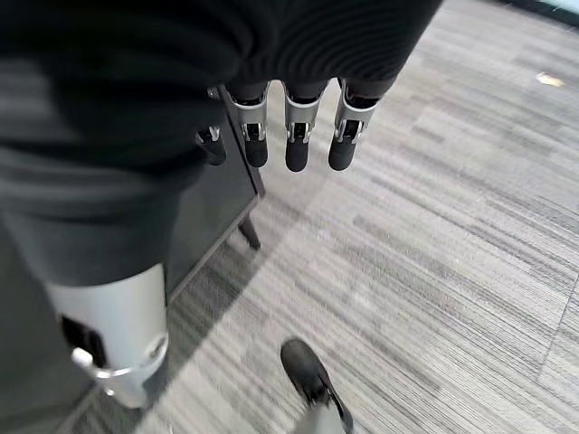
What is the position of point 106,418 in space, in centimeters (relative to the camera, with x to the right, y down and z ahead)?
(-33.0, 36.4, 55.5)

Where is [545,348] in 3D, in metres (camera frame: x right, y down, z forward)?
(0.497, 0.219, 0.527)

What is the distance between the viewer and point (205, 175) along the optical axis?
329mm

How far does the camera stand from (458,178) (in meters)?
0.70

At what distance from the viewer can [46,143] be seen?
0.05 meters

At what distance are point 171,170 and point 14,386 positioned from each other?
0.33 metres

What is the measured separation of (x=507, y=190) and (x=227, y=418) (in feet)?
2.56

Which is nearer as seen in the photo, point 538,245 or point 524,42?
point 538,245

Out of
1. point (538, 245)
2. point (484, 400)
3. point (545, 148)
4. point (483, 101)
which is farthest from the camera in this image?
point (483, 101)

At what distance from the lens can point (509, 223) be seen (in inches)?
24.91

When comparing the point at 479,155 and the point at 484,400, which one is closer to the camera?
the point at 484,400

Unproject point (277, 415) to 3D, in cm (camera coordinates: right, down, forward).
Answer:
(0.1, 34.0, 52.8)

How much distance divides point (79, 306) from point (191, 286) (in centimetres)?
61.2

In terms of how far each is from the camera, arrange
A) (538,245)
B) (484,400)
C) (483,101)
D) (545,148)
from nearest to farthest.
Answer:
(484,400) < (538,245) < (545,148) < (483,101)

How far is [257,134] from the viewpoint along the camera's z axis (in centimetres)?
17.0

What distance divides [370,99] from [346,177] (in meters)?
0.64

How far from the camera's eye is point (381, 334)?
0.56m

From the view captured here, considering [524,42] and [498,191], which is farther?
[524,42]

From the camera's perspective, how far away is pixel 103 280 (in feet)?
0.20

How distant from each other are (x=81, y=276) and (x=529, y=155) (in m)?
0.94

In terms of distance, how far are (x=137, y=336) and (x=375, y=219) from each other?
660 millimetres

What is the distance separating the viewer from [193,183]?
7.6 cm

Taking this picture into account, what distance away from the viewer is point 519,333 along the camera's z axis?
542mm
